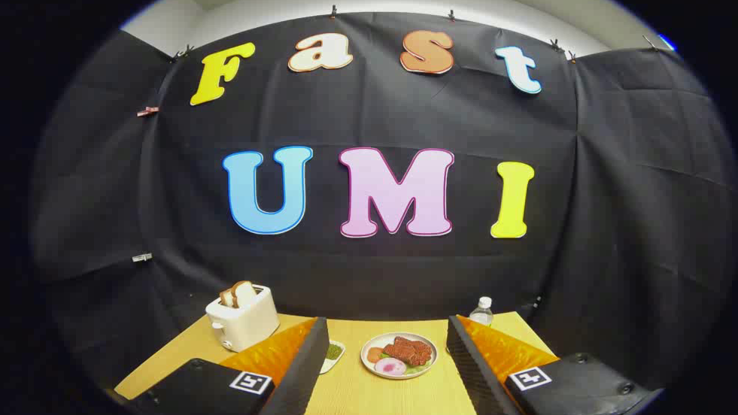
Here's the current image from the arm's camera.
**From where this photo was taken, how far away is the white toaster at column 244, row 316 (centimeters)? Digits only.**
54.5

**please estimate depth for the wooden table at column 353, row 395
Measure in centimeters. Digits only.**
39.6

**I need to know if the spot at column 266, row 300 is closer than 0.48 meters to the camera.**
no

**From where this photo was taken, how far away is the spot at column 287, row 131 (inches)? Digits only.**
30.7

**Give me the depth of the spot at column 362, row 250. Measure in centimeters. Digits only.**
81.2

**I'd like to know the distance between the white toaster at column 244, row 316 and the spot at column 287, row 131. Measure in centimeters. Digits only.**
67.1

